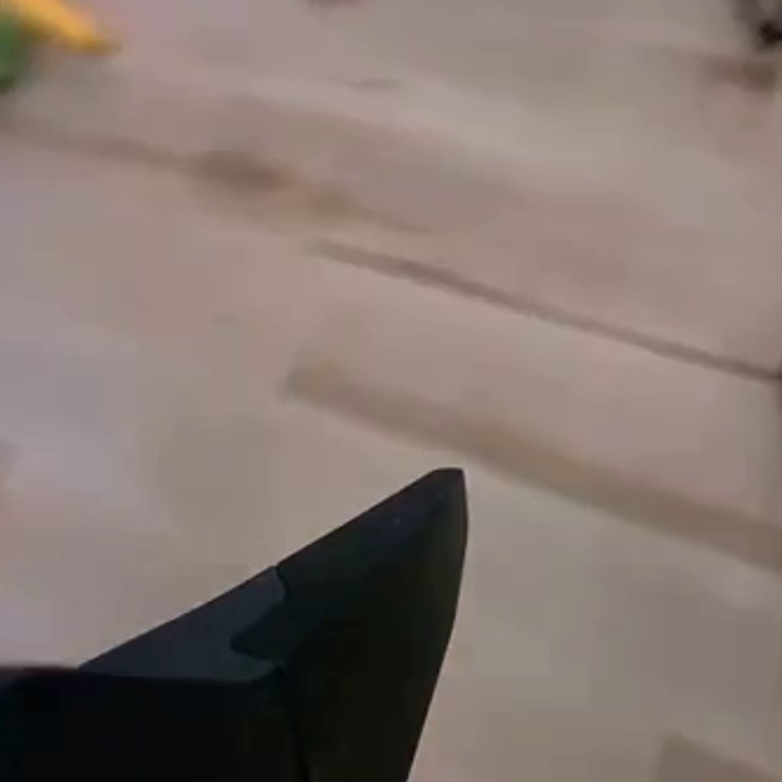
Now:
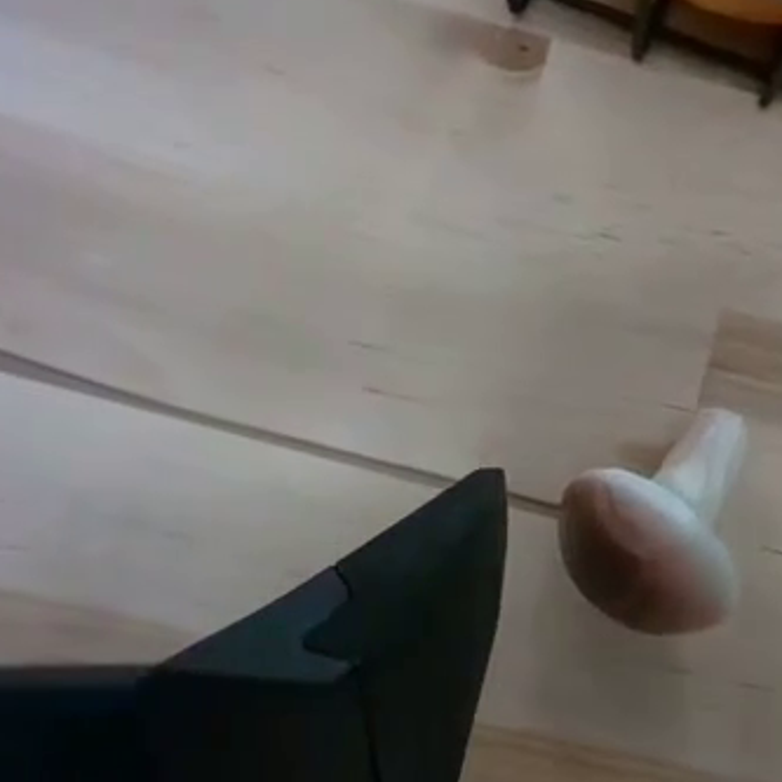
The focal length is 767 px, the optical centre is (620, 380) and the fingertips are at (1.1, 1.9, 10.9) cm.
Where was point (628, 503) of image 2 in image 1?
out of view
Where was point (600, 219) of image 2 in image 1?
out of view
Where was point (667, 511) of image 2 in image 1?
out of view
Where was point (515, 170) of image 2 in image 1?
[756, 157]
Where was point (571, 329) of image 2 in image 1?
out of view
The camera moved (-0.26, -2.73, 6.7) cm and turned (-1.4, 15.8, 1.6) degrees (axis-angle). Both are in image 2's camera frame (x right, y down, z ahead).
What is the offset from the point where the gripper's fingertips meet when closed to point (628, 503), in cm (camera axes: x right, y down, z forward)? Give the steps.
Same point in image 1: out of view, so can't triangulate
Depth ≈ 10.7 cm
Right of the camera = (x − centre x) × depth / focal length = (628 − 620) × 10.7 / 767 = 0.1 cm
Down from the camera = (y − centre y) × depth / focal length = (503 − 380) × 10.7 / 767 = 1.7 cm
Offset = (right, down, depth) − fingertips = (0.1, 1.7, 10.7) − (1.1, 1.9, 10.9) = (-1.0, -0.2, -0.2) cm
Between the fingers? yes
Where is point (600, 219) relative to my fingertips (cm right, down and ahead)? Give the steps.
Same point in image 1: out of view, so can't triangulate
Depth ≈ 14.2 cm
Right of the camera = (x − centre x) × depth / focal length = (600 − 620) × 14.2 / 767 = -0.4 cm
Down from the camera = (y − centre y) × depth / focal length = (219 − 380) × 14.2 / 767 = -3.0 cm
Offset = (right, down, depth) − fingertips = (-0.4, -3.0, 14.2) − (1.1, 1.9, 10.9) = (-1.5, -4.9, 3.3) cm
Between the fingers? no
